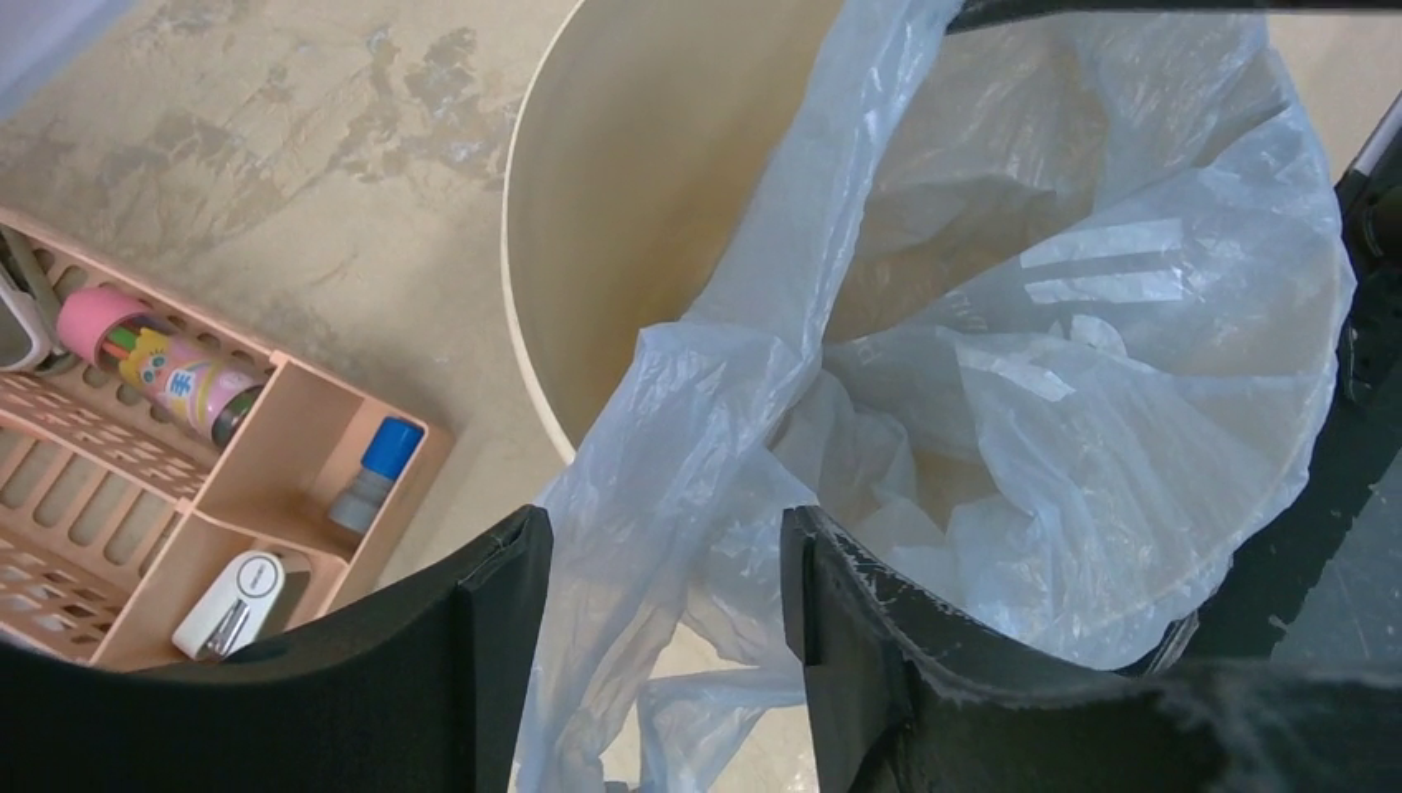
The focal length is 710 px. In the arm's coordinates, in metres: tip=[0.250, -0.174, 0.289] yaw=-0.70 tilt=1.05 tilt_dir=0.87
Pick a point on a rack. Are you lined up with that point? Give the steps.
Rack: at (283, 448)
Where the gripper would land if it went straight down: (675, 524)
Error right in the picture ≈ -0.215 m
Error up in the picture ≈ 0.050 m
Picture right, in the arm's axes = (cos(yaw), sin(yaw)) = (cos(-0.70), sin(-0.70)) = (0.765, -0.644)
Picture up, in the arm's axes = (-sin(yaw), cos(yaw)) = (0.644, 0.765)
Move = error right × picture right + error up × picture up = -0.215 × (0.765, -0.644) + 0.050 × (0.644, 0.765) = (-0.132, 0.177) m
Goal = tip + move = (0.250, -0.174) + (-0.132, 0.177) = (0.118, 0.003) m
Length of the move = √((-0.132)² + 0.177²) = 0.221 m
Lined up (within 0.02 m)? 0.221 ≥ 0.02, so no
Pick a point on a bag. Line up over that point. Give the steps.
Bag: at (1077, 331)
Where the gripper would land if it went straight down: (675, 524)
Error right in the picture ≈ 0.139 m
Error up in the picture ≈ 0.073 m
Picture right, in the arm's axes = (cos(yaw), sin(yaw)) = (cos(-0.70), sin(-0.70)) = (0.765, -0.644)
Picture up, in the arm's axes = (-sin(yaw), cos(yaw)) = (0.644, 0.765)
Move = error right × picture right + error up × picture up = 0.139 × (0.765, -0.644) + 0.073 × (0.644, 0.765) = (0.153, -0.034) m
Goal = tip + move = (0.250, -0.174) + (0.153, -0.034) = (0.403, -0.208) m
Length of the move = √(0.153² + (-0.034)²) = 0.157 m
Lined up before moving (within 0.02 m)? 0.157 ≥ 0.02, so no
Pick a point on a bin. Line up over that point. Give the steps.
Bin: at (662, 217)
Where the gripper would land if it went straight down: (675, 524)
Error right in the picture ≈ -0.011 m
Error up in the picture ≈ 0.124 m
Picture right, in the arm's axes = (cos(yaw), sin(yaw)) = (cos(-0.70), sin(-0.70)) = (0.765, -0.644)
Picture up, in the arm's axes = (-sin(yaw), cos(yaw)) = (0.644, 0.765)
Move = error right × picture right + error up × picture up = -0.011 × (0.765, -0.644) + 0.124 × (0.644, 0.765) = (0.071, 0.102) m
Goal = tip + move = (0.250, -0.174) + (0.071, 0.102) = (0.321, -0.072) m
Length of the move = √(0.071² + 0.102²) = 0.124 m
Lined up before moving (within 0.02 m)? 0.124 ≥ 0.02, so no
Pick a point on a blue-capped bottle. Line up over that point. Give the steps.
Blue-capped bottle: at (372, 471)
Where the gripper would land if it went straight down: (675, 524)
Error right in the picture ≈ -0.177 m
Error up in the picture ≈ 0.041 m
Picture right, in the arm's axes = (cos(yaw), sin(yaw)) = (cos(-0.70), sin(-0.70)) = (0.765, -0.644)
Picture up, in the arm's axes = (-sin(yaw), cos(yaw)) = (0.644, 0.765)
Move = error right × picture right + error up × picture up = -0.177 × (0.765, -0.644) + 0.041 × (0.644, 0.765) = (-0.109, 0.145) m
Goal = tip + move = (0.250, -0.174) + (-0.109, 0.145) = (0.141, -0.029) m
Length of the move = √((-0.109)² + 0.145²) = 0.181 m
Lined up before moving (within 0.02 m)? 0.181 ≥ 0.02, so no
